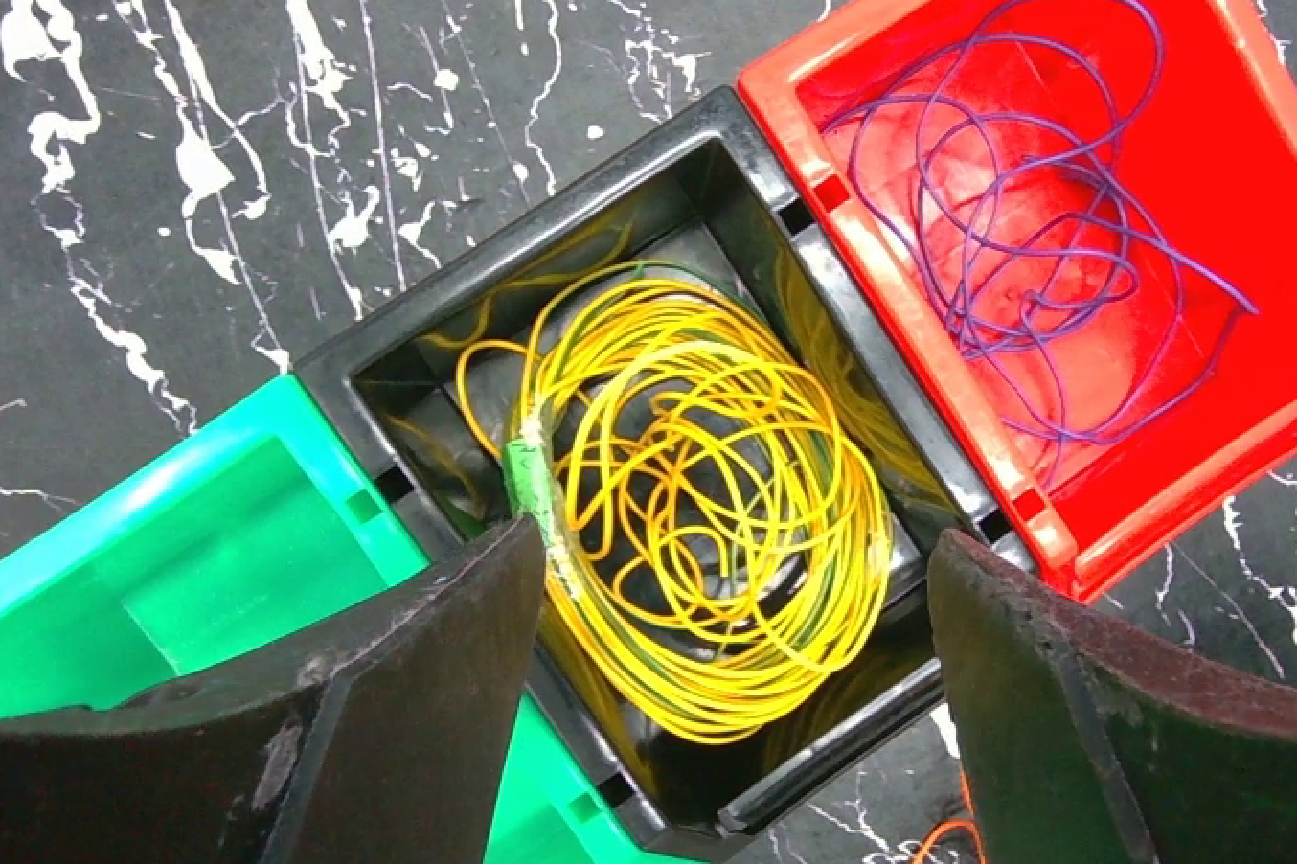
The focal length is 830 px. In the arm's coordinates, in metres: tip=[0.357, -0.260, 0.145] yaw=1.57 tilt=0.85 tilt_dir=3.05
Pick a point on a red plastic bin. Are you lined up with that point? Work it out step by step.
Red plastic bin: pixel (1232, 171)
Going straight down, the gripper lands at: (695, 482)
Offset right in the picture: about 0.147 m
Offset up in the picture: about 0.090 m
Picture right, in the arm's axes = (cos(yaw), sin(yaw)) = (cos(1.57), sin(1.57)) = (0.001, 1.000)
Picture up, in the arm's axes = (-sin(yaw), cos(yaw)) = (-1.000, 0.001)
Move = offset right * picture right + offset up * picture up = 0.147 * (0.001, 1.000) + 0.090 * (-1.000, 0.001) = (-0.090, 0.147) m
Goal = tip + move = (0.357, -0.260) + (-0.090, 0.147) = (0.267, -0.113) m
Length of the move = sqrt((-0.090)^2 + 0.147^2) = 0.172 m
Lined up (within 0.02 m)? 0.172 >= 0.02, so no
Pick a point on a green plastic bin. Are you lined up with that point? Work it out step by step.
Green plastic bin: pixel (246, 537)
Going straight down, the gripper lands at: (695, 482)
Offset right in the picture: about -0.140 m
Offset up in the picture: about -0.017 m
Picture right, in the arm's axes = (cos(yaw), sin(yaw)) = (cos(1.57), sin(1.57)) = (0.001, 1.000)
Picture up, in the arm's axes = (-sin(yaw), cos(yaw)) = (-1.000, 0.001)
Move = offset right * picture right + offset up * picture up = -0.140 * (0.001, 1.000) + (-0.017) * (-1.000, 0.001) = (0.017, -0.140) m
Goal = tip + move = (0.357, -0.260) + (0.017, -0.140) = (0.374, -0.400) m
Length of the move = sqrt(0.017^2 + (-0.140)^2) = 0.141 m
Lined up (within 0.02 m)? 0.141 >= 0.02, so no
